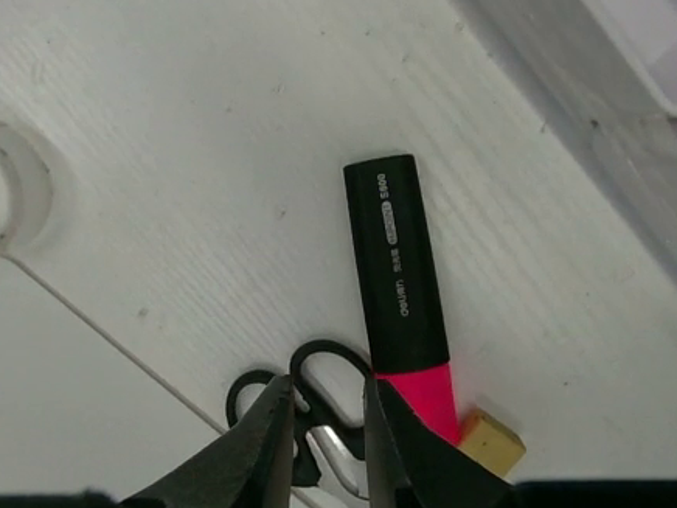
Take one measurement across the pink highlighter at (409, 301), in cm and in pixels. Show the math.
Physical size ≈ 2.6 cm
Edge pixels: (363, 309), (438, 297)
Apparent size = √((438 - 363)² + (309 - 297)²) = 76 px
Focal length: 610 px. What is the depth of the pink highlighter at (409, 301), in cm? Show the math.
Distance from the camera = focal length · physical size / apparent size = 610 · 2.6 / 76 = 20.9 cm
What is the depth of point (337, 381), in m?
0.229
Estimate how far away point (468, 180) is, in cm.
20.9
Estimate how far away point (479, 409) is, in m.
0.228
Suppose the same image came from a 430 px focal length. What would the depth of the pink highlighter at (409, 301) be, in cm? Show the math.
Distance from the camera = focal length · physical size / apparent size = 430 · 2.6 / 76 = 14.7 cm
